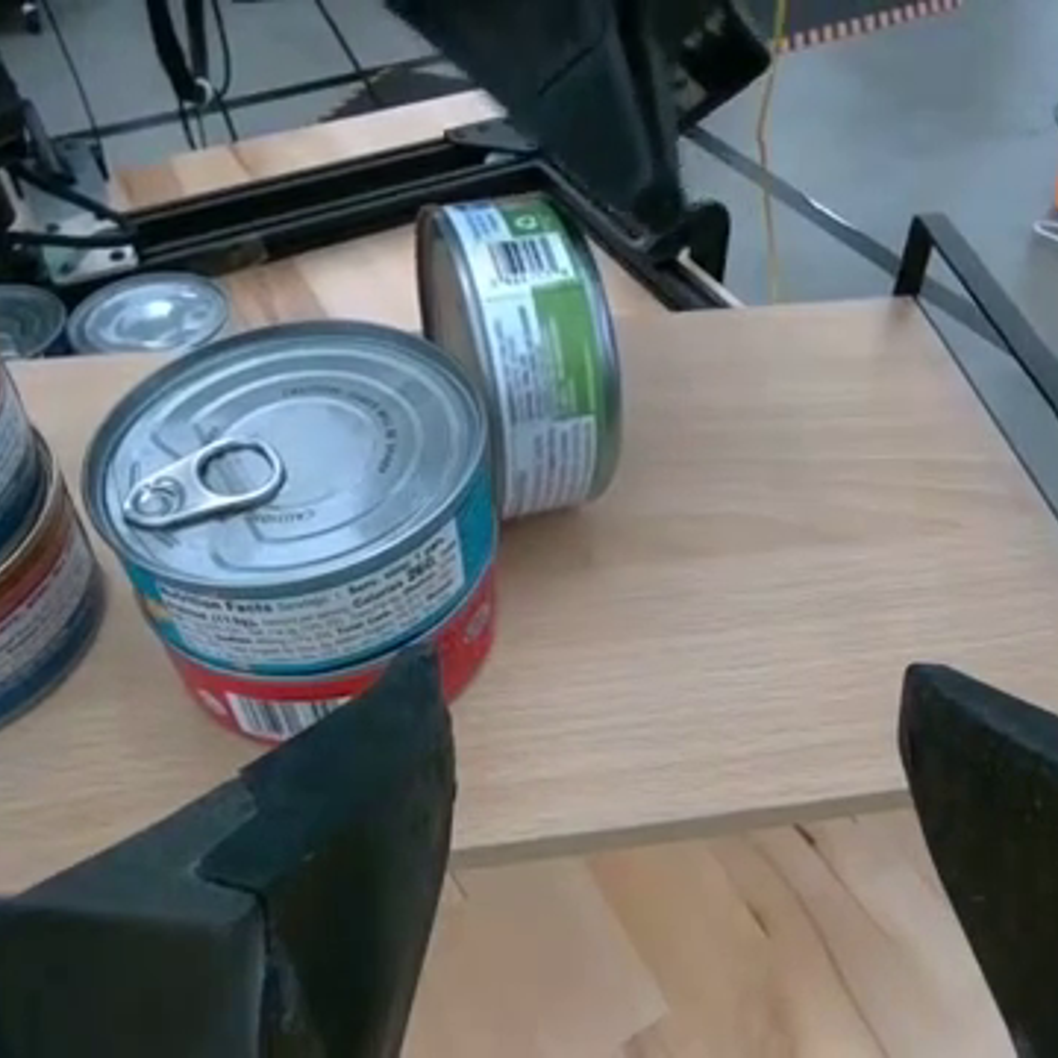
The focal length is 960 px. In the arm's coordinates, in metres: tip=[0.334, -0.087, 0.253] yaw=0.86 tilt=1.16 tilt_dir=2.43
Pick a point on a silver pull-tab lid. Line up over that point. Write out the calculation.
Silver pull-tab lid: pixel (298, 515)
Where the gripper would land: (645, 1032)
Error right in the picture: about -0.070 m
Error up in the picture: about 0.074 m
Picture right, in the arm's axes = (cos(yaw), sin(yaw)) = (cos(0.86), sin(0.86)) = (0.652, 0.758)
Picture up, in the arm's axes = (-sin(yaw), cos(yaw)) = (-0.758, 0.652)
Move = error right * picture right + error up * picture up = -0.070 * (0.652, 0.758) + 0.074 * (-0.758, 0.652) = (-0.102, -0.005) m
Goal = tip + move = (0.334, -0.087) + (-0.102, -0.005) = (0.232, -0.092) m
Length of the move = sqrt((-0.102)^2 + (-0.005)^2) = 0.102 m
Lined up before moving (within 0.02 m)? 0.102 >= 0.02, so no
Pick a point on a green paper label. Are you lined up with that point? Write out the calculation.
Green paper label: pixel (521, 351)
Where the gripper would land: (645, 1032)
Error right in the picture: about -0.028 m
Error up in the picture: about 0.126 m
Picture right, in the arm's axes = (cos(yaw), sin(yaw)) = (cos(0.86), sin(0.86)) = (0.652, 0.758)
Picture up, in the arm's axes = (-sin(yaw), cos(yaw)) = (-0.758, 0.652)
Move = error right * picture right + error up * picture up = -0.028 * (0.652, 0.758) + 0.126 * (-0.758, 0.652) = (-0.114, 0.061) m
Goal = tip + move = (0.334, -0.087) + (-0.114, 0.061) = (0.220, -0.026) m
Length of the move = sqrt((-0.114)^2 + 0.061^2) = 0.129 m
Lined up (within 0.02 m)? 0.129 >= 0.02, so no
